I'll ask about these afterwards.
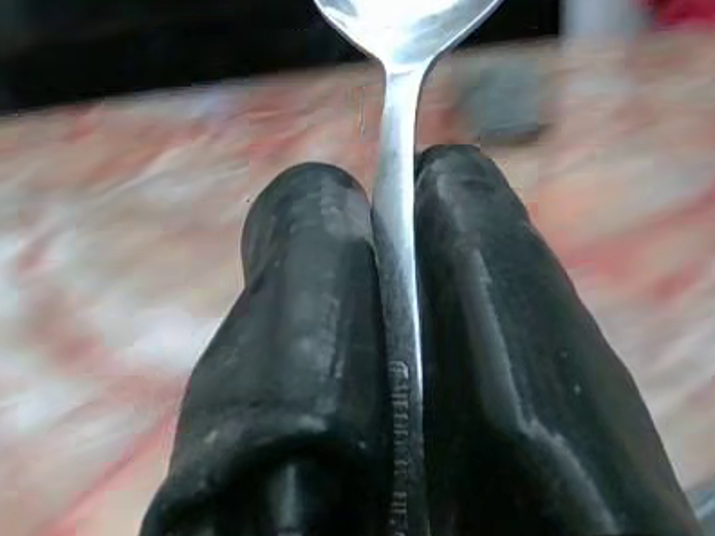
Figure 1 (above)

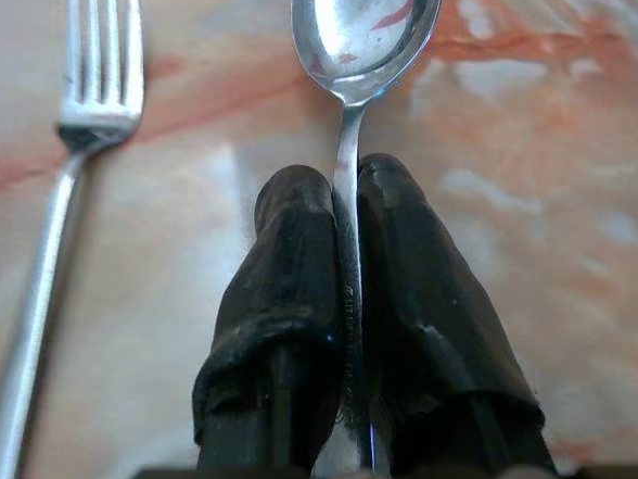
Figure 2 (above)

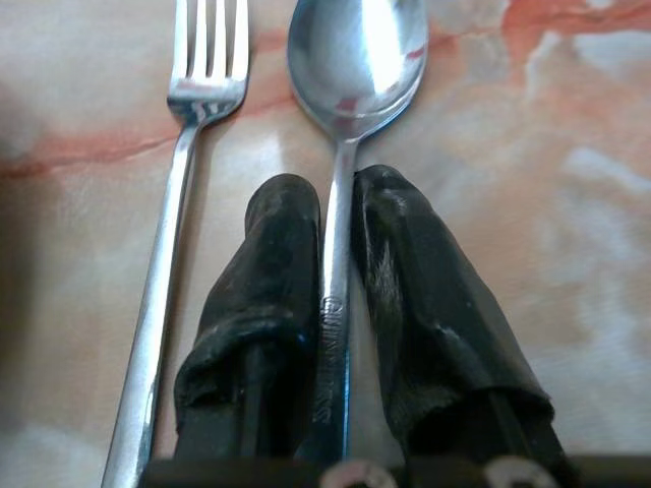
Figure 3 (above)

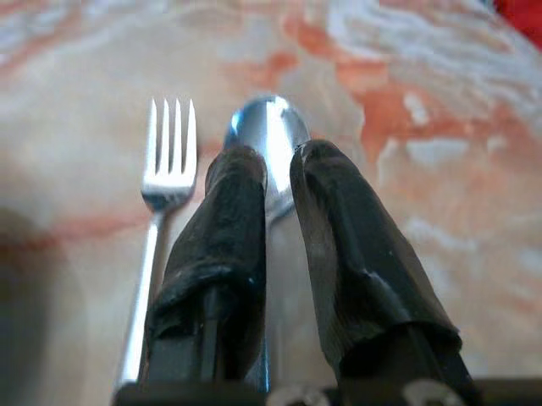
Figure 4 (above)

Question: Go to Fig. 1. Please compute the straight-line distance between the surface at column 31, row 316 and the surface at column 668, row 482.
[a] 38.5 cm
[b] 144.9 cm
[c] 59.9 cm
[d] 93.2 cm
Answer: [a] 38.5 cm

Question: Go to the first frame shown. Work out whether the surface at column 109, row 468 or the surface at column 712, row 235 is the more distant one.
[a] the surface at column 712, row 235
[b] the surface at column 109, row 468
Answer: [a] the surface at column 712, row 235

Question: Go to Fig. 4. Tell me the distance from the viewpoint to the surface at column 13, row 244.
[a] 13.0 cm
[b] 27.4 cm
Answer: [a] 13.0 cm

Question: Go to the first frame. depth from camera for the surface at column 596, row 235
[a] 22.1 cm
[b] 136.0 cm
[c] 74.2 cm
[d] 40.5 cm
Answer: [d] 40.5 cm

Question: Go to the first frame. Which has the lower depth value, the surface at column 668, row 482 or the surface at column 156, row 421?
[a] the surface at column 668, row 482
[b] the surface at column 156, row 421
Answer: [a] the surface at column 668, row 482

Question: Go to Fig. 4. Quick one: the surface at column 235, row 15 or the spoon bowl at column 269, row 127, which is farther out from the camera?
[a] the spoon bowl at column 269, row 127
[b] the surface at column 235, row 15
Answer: [b] the surface at column 235, row 15

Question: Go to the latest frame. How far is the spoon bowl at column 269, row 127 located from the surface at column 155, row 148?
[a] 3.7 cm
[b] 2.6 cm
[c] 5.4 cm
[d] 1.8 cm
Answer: [c] 5.4 cm

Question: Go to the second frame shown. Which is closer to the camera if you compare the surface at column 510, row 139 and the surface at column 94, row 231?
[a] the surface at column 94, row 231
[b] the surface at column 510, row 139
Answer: [a] the surface at column 94, row 231

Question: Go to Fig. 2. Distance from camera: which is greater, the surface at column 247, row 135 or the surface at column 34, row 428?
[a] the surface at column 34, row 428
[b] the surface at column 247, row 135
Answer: [b] the surface at column 247, row 135

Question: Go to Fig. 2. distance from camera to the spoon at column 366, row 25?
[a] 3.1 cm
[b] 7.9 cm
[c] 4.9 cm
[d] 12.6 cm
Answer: [d] 12.6 cm

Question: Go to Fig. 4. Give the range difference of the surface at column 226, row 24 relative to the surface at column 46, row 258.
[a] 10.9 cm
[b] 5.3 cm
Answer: [a] 10.9 cm

